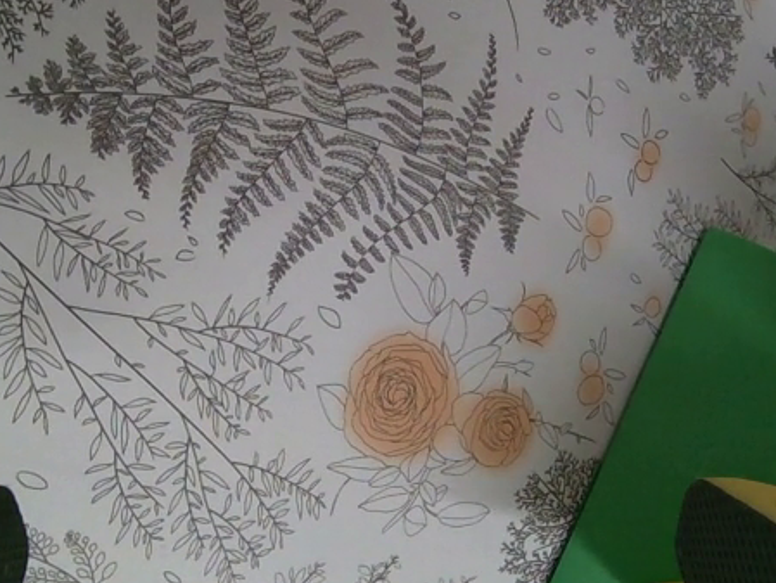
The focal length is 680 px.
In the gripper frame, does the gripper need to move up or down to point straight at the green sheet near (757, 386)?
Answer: down
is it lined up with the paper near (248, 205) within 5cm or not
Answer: Yep.
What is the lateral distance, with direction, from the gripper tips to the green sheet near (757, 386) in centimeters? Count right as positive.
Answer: 15.6
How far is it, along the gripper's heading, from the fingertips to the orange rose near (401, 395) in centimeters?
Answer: 10.4
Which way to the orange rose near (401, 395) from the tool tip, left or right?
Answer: right
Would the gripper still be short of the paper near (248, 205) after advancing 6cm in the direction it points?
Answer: Yep.
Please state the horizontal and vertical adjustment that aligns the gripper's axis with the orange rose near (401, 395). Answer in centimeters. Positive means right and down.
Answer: [1.9, 5.7]
